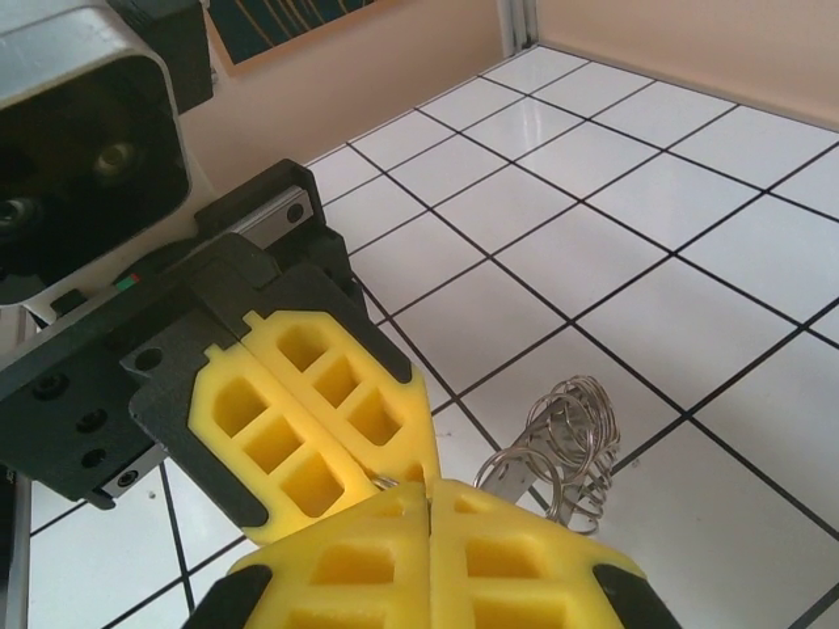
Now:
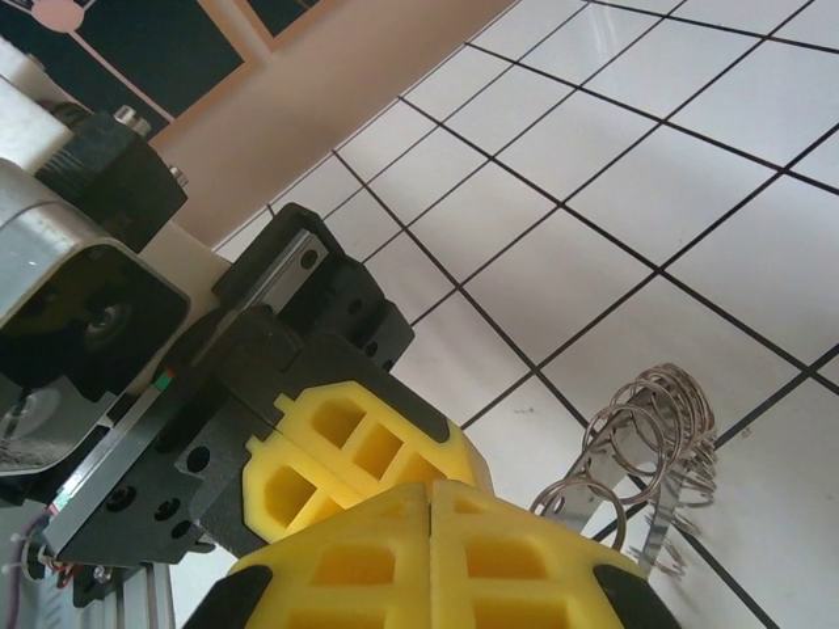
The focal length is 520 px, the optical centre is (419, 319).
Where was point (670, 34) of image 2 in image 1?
[589, 135]
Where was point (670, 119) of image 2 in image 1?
[587, 200]
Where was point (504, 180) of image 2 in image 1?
[439, 229]
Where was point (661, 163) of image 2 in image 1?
[577, 234]
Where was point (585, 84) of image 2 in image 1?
[517, 161]
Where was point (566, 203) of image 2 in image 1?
[495, 256]
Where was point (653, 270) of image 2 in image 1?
[566, 321]
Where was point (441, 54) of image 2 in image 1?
[390, 114]
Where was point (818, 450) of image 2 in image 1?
[691, 479]
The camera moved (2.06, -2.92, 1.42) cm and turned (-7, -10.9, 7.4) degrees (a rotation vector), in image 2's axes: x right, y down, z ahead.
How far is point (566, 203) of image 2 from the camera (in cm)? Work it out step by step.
Match in image 1: (495, 256)
Lens distortion: small
With the camera's turn undone = (495, 256) rotated by (7, 10.9, -7.4) degrees = (589, 169)
Parallax in y = 169 − 203 = -34 px
Pixels from centre = 169 − 319 = -150 px
Depth = (focal length × move down − pixels from centre × move ahead) ÷ parallax = (520 × (-2.92) − (-150) × 1.42) ÷ (-34) = (-1518.4 − (-213)) ÷ (-34) = -1305.4 ÷ (-34) = 38.4 cm
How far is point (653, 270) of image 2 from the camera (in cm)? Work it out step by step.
Match in image 1: (566, 321)
Lens distortion: small
With the camera's turn undone = (566, 321) rotated by (7, 10.9, -7.4) degrees = (677, 227)
Parallax in y = 227 − 270 = -43 px
Pixels from centre = 227 − 319 = -92 px
Depth = (focal length × move down − pixels from centre × move ahead) ÷ parallax = (520 × (-2.92) − (-92) × 1.42) ÷ (-43) = (-1518.4 − (-130.64)) ÷ (-43) = -1387.76 ÷ (-43) = 32.3 cm
